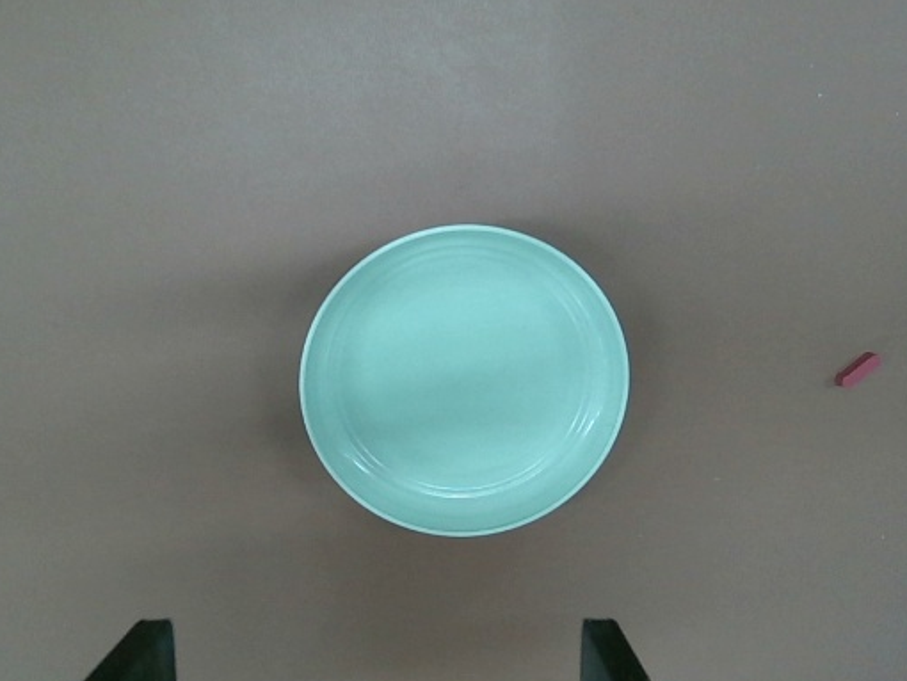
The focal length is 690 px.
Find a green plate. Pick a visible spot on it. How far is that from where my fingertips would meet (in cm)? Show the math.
Where the fingertips would meet: pixel (380, 634), depth ≈ 16.4 cm
Green plate: pixel (463, 370), depth ≈ 43.2 cm
Ahead = object depth - fingertip depth = 43.2 - 16.4 = 26.8 cm
Right of the fingertips ≈ 3.5 cm
Down from the fingertips ≈ -6.4 cm
Straight-line distance = √(ahead² + right² + down²) = √(26.8² + 3.5² + (-6.4)²) = 27.8 cm
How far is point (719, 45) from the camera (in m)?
0.384
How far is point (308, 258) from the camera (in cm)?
41.3
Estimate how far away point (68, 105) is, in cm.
38.4
